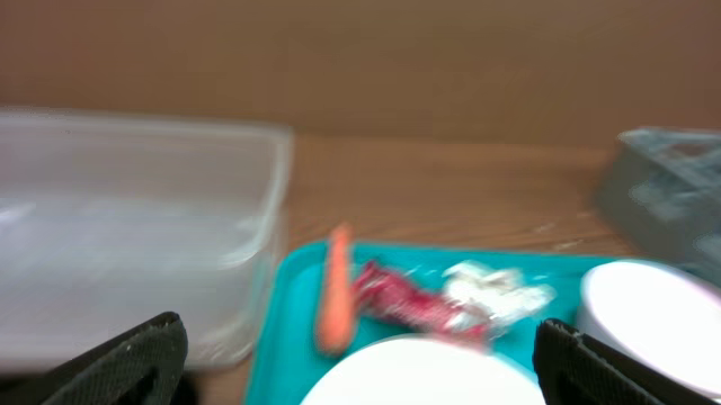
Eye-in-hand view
Q: The gripper must shift which way to line up with the red wrapper, left or right?
(a) right
(b) left
A: (a)
Q: Along the gripper's axis, how far is the red wrapper ahead of the jaws?
(a) 26 cm
(b) 16 cm
A: (b)
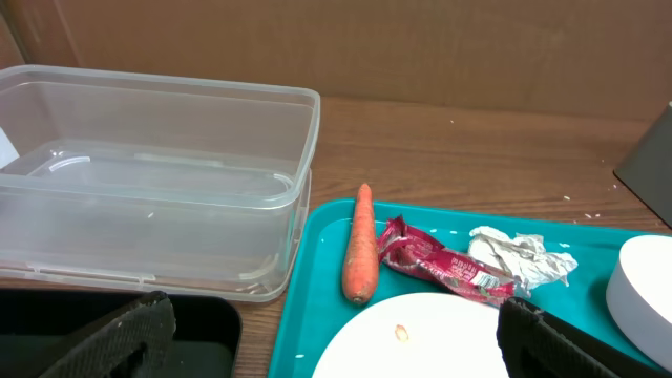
Q: The gripper must shift which way to line up with the red wrapper, left or right?
(a) right
(b) left
A: (a)
Q: Along the gripper's axis, how far is the red wrapper ahead of the jaws?
(a) 17 cm
(b) 8 cm
A: (a)
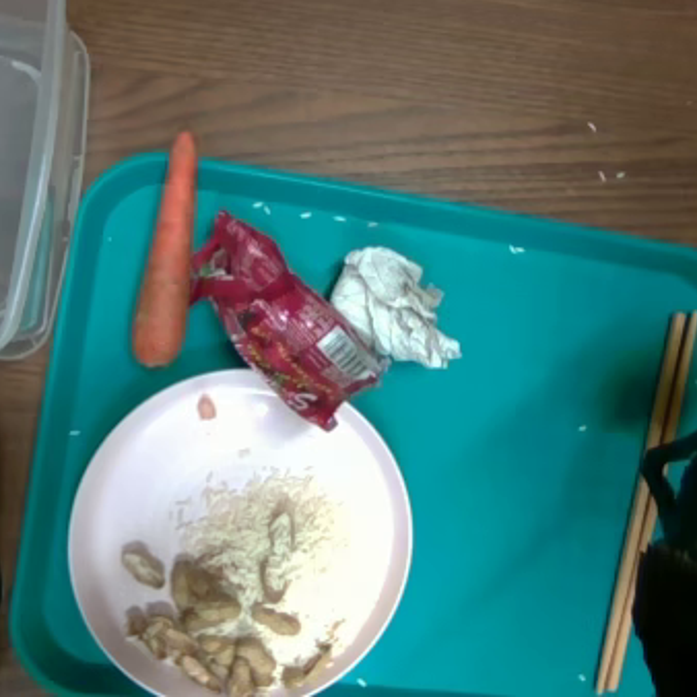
Q: The gripper must shift which way to line up with the plate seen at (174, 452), left or right?
(a) left
(b) right
A: (a)
Q: Along the gripper's axis, how far is the plate ahead of the jaws?
(a) 24 cm
(b) 46 cm
A: (a)
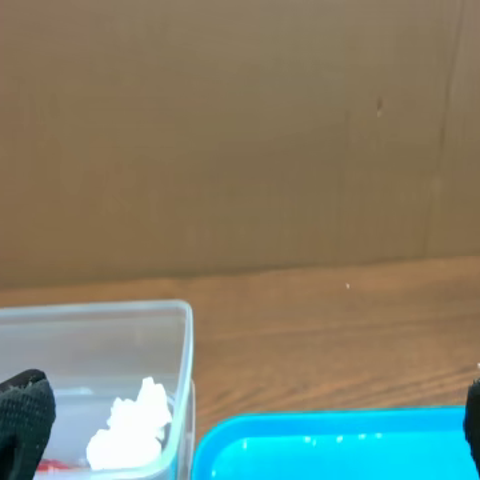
Q: The gripper must shift which way to line up with the white tissue seen at (124, 446), left or right?
(a) left
(b) right
A: (a)
Q: Along the gripper's axis, how far is the white tissue seen at (124, 446) ahead of the jaws?
(a) 10 cm
(b) 16 cm
A: (b)
